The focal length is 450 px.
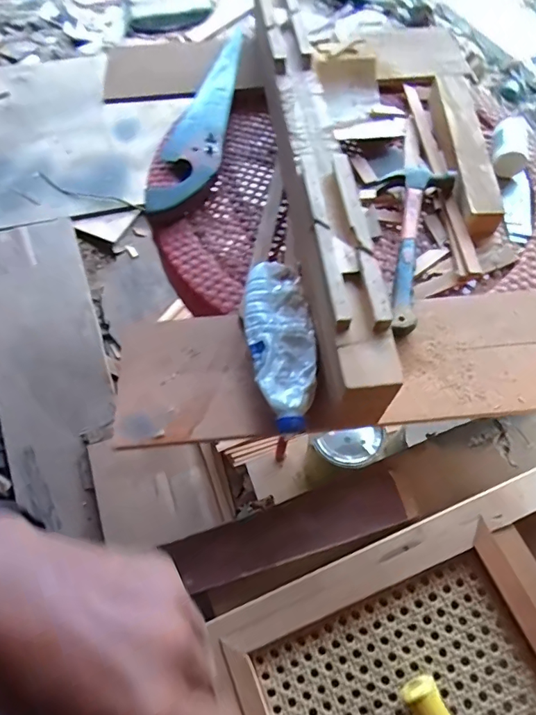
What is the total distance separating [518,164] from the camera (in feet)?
2.146

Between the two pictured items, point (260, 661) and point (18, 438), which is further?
point (18, 438)

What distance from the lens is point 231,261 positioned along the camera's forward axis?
59.6 cm

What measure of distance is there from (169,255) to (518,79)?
64.13 inches

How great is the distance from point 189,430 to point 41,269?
1156mm

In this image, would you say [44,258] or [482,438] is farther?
[44,258]

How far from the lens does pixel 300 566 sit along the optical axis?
1.531 feet

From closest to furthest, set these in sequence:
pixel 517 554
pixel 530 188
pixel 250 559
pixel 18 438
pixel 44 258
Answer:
pixel 517 554
pixel 250 559
pixel 530 188
pixel 18 438
pixel 44 258

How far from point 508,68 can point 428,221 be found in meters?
1.407

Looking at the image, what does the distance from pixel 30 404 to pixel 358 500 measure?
3.540ft

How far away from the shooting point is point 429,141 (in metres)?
0.699

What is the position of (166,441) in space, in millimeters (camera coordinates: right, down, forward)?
(-103, 86, 458)

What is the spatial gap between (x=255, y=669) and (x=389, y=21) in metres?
2.325

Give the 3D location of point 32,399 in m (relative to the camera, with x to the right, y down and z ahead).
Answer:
(-0.656, 0.117, 1.254)

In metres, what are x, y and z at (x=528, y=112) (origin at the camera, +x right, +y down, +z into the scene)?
(0.879, -0.829, 1.523)

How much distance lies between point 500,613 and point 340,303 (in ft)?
1.008

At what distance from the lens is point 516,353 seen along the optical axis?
0.499 meters

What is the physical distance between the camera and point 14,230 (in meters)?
1.319

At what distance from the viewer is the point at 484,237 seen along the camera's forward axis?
61.4cm

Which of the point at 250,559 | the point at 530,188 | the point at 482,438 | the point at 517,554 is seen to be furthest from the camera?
the point at 530,188

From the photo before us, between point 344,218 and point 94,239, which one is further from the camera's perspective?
point 94,239

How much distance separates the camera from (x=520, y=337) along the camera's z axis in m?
0.509

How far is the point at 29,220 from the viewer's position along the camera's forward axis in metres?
1.475
